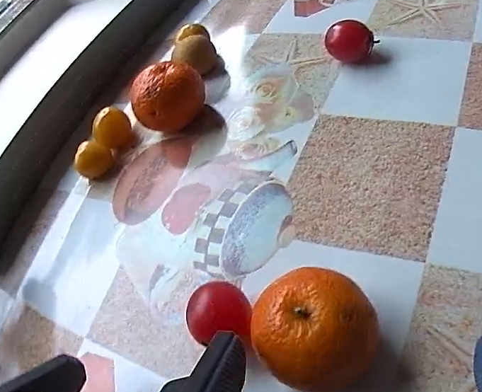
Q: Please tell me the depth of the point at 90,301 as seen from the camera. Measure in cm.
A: 18.4
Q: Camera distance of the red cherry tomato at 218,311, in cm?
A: 13.7
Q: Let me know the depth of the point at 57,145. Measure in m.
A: 0.266
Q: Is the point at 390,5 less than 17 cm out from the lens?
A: No.
